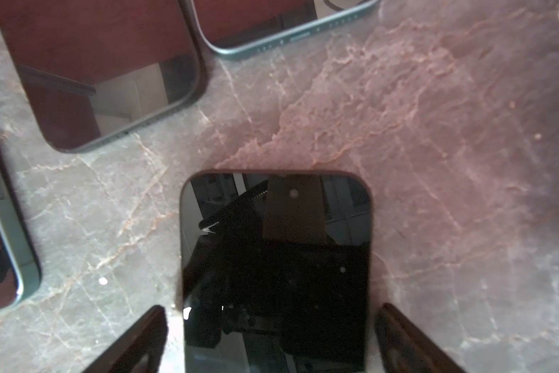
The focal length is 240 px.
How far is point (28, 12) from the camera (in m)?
0.093
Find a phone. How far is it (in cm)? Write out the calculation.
Position in the image: (99, 36)
Edges: (17, 69), (181, 3)
Span in the image = sqrt((181 - 17)**2 + (69 - 3)**2) = 177 px
Physical span ~ 7.1 cm
Distance = focal length * physical span / span in the image = 240 * 7.1 / 177 = 9.6 cm
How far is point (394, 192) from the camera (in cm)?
9.3
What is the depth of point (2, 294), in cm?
10.2
